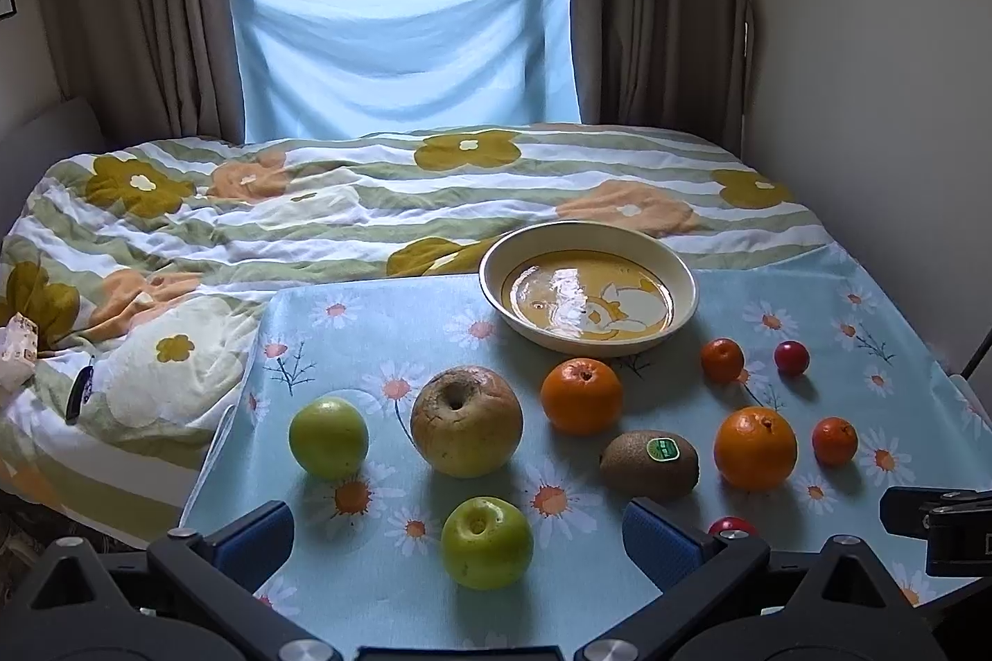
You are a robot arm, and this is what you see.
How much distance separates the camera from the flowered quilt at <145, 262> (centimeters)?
96.5
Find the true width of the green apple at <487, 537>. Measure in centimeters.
4.9
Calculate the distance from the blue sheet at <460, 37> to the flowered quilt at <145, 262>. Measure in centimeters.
117.2
